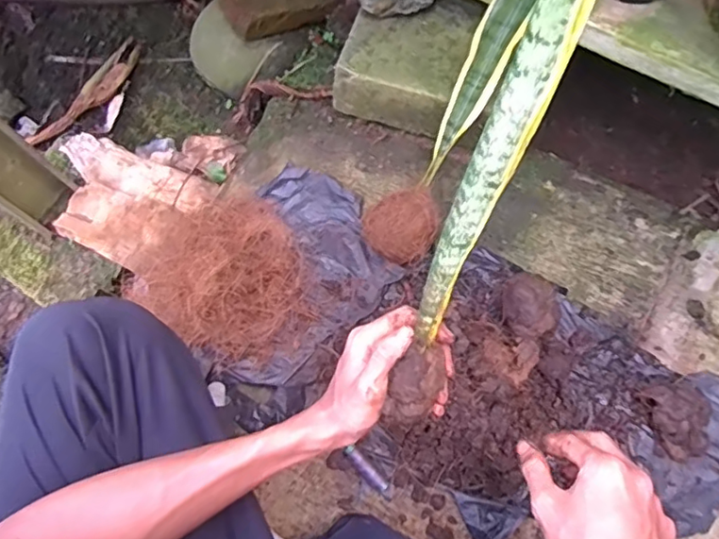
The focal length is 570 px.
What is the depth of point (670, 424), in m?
0.59
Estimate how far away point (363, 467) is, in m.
0.61
